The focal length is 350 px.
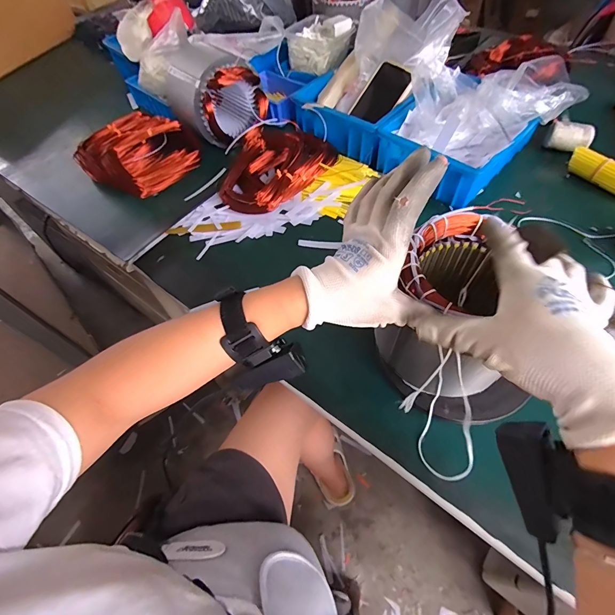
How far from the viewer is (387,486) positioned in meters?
1.04

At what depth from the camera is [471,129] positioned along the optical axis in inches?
24.08

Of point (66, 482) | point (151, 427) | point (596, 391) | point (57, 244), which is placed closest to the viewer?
point (596, 391)

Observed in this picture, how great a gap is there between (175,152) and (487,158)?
578 millimetres

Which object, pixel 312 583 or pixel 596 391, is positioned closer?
pixel 596 391

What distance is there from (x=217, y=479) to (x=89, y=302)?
4.507 ft

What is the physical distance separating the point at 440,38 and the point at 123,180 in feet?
2.11

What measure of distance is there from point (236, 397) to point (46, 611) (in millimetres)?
1074

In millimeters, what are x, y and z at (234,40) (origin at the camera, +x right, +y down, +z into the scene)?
(-157, -574, 743)

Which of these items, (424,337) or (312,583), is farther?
(312,583)

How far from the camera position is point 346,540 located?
0.99 meters

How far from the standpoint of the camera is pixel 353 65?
0.72m

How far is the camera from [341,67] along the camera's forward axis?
2.409ft

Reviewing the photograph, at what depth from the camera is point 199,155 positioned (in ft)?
2.29

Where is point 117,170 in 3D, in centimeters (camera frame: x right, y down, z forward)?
(-36.1, -26.0, 65.6)

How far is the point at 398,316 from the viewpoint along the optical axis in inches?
11.30

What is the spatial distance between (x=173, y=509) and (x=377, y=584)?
2.318ft

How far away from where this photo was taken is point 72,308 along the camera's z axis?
1616 millimetres

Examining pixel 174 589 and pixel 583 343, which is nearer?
pixel 583 343

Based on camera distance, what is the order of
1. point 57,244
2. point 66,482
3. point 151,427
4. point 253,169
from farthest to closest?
point 57,244
point 151,427
point 253,169
point 66,482

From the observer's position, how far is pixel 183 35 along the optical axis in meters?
0.76

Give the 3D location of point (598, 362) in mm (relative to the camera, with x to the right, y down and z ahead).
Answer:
(155, 29, 185)

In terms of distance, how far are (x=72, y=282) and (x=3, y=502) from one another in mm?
1605
